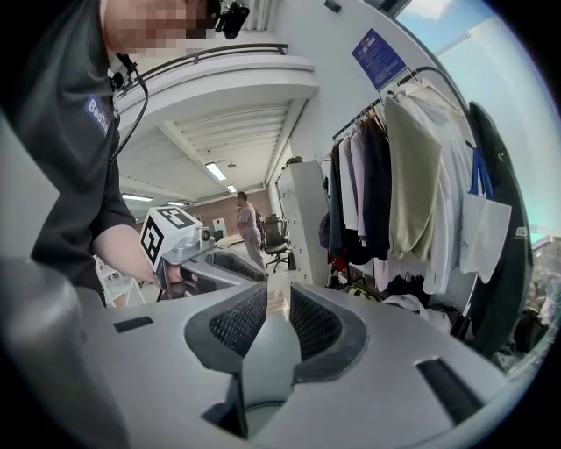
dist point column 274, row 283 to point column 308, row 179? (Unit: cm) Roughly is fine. About 194 cm
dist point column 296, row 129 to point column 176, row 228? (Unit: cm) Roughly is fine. About 253 cm
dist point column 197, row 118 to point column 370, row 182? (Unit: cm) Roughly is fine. About 234 cm
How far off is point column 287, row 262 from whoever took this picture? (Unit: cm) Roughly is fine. About 297 cm
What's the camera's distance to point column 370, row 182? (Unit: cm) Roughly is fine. About 50 cm
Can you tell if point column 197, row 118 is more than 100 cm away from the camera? Yes
